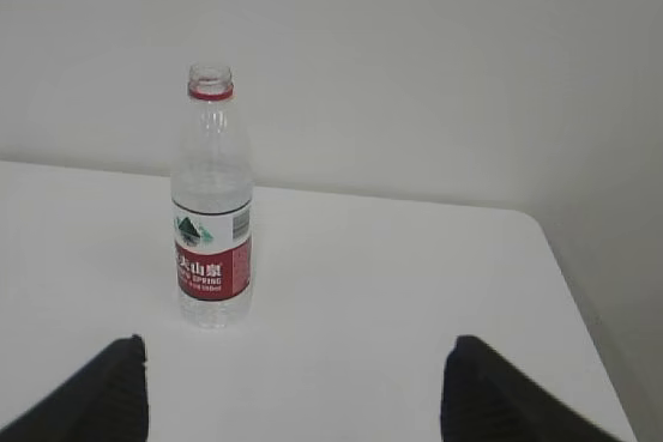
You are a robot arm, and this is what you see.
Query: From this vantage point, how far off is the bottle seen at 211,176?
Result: 431 millimetres.
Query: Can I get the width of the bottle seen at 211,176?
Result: 61 millimetres.
